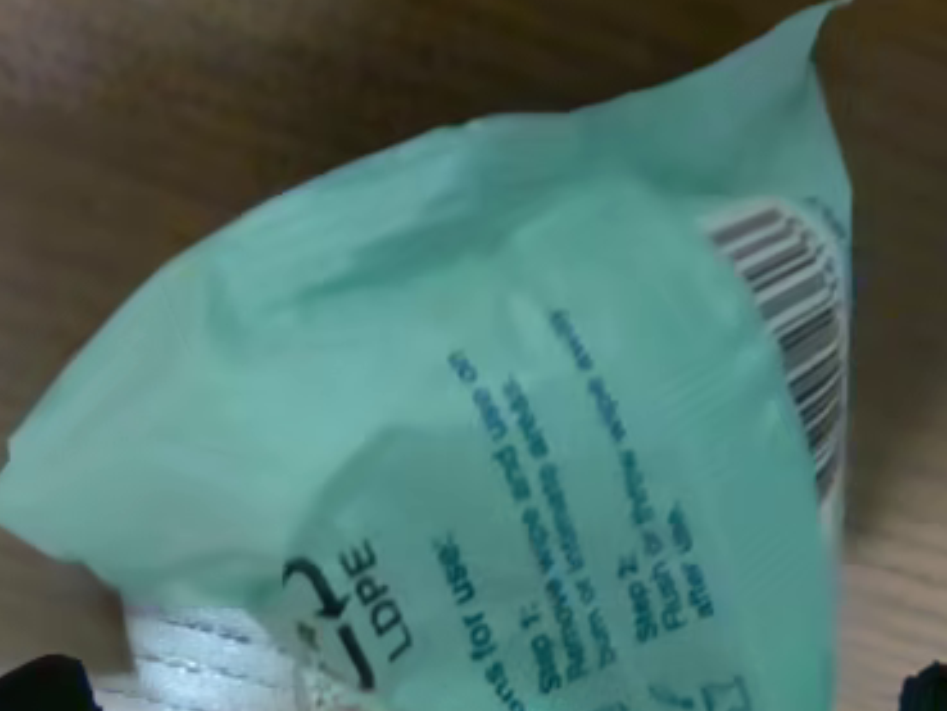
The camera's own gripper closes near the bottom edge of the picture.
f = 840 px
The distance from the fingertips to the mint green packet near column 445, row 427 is 5.1 cm.
